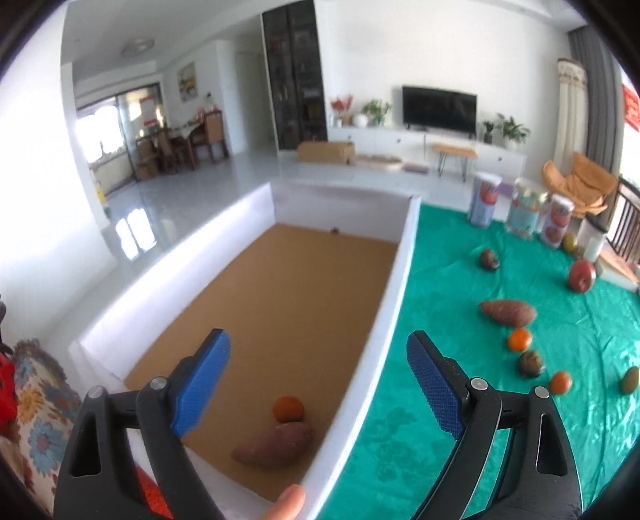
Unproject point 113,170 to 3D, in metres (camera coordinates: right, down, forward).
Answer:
(-4.067, -1.916, 3.426)

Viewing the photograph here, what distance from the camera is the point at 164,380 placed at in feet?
0.221

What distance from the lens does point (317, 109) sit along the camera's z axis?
107.69 inches

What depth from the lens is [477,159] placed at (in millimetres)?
2129

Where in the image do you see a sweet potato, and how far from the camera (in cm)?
[274,447], 17.5 cm

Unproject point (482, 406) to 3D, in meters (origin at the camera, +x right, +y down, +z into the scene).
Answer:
(0.052, 0.044, 0.055)

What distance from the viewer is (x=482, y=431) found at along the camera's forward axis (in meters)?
0.045

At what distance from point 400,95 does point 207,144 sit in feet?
10.159

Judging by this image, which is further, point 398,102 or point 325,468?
point 398,102

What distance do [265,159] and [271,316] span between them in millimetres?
3502

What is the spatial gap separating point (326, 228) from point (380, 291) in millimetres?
199

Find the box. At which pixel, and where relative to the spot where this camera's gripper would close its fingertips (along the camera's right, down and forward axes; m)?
(384,320), offset (0.054, 0.008, 0.056)

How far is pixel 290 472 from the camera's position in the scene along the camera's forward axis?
170mm

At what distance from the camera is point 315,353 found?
28.2 centimetres

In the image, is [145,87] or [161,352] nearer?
[161,352]

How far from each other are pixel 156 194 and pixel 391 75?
3.418 m

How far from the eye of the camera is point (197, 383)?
7.3 centimetres

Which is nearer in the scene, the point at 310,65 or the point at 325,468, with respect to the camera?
the point at 325,468

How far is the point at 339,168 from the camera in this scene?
2.588 metres
